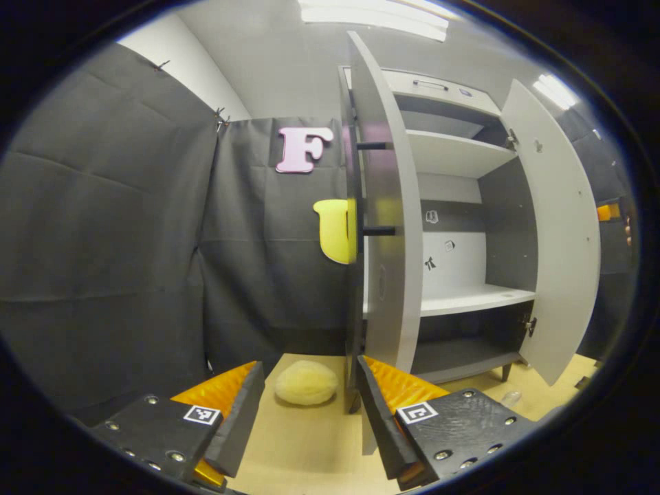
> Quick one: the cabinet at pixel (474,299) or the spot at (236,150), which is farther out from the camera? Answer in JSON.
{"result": "spot at (236,150)"}
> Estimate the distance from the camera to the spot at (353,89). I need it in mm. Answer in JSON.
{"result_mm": 407}
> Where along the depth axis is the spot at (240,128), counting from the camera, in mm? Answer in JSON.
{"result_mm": 1006}
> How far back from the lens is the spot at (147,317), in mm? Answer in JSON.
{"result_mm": 528}
